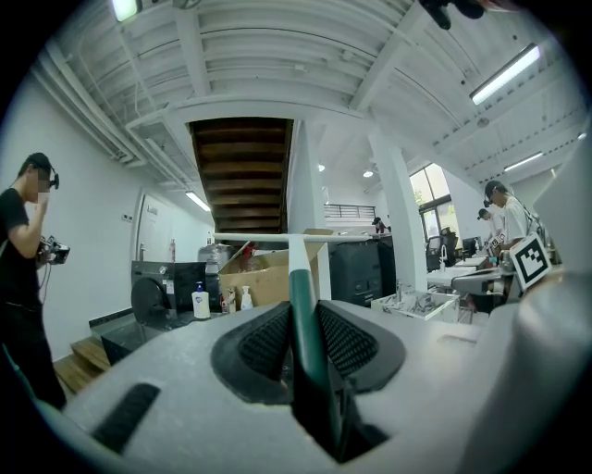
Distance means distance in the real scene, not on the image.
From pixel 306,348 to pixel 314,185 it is 124 cm.
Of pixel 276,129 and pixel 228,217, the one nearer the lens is pixel 276,129.
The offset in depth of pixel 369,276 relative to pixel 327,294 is 18 cm.
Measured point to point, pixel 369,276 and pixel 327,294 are 50 cm apart.
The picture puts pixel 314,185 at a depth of 120 cm.
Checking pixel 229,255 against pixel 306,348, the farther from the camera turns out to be pixel 229,255.
